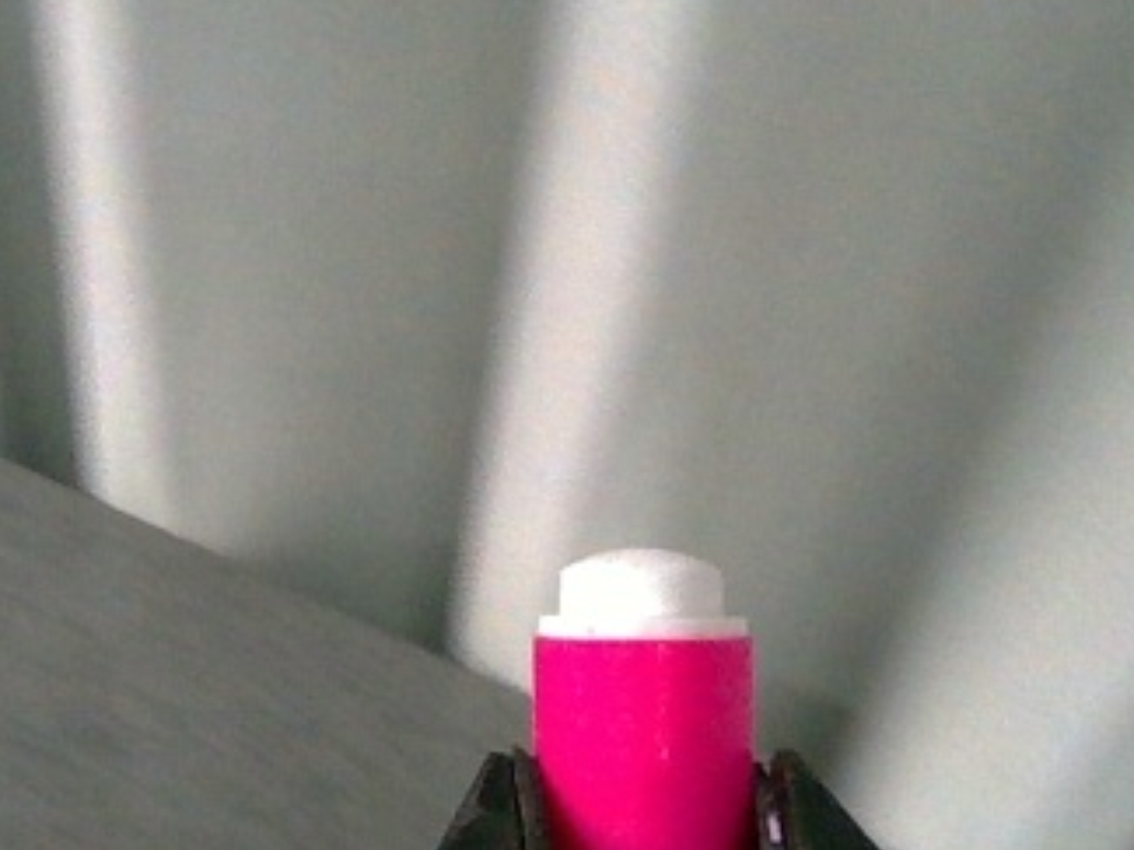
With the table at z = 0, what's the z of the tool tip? I'd estimate 0.220 meters.
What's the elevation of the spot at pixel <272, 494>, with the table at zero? It's 0.020 meters up.
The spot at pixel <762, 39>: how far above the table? Its height is 0.201 meters.
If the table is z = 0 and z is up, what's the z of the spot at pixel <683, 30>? Its height is 0.202 meters.
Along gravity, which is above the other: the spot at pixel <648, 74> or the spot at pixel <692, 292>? The spot at pixel <648, 74> is higher.
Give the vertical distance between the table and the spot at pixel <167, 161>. Its height is 0.136 meters.
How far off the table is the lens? It's 0.302 meters up.
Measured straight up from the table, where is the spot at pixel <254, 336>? It's 0.080 meters up.
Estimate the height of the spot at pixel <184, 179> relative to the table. Its height is 0.131 meters.
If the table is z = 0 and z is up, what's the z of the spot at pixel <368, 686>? Its height is 0.000 meters.
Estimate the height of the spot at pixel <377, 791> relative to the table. It's 0.000 meters up.
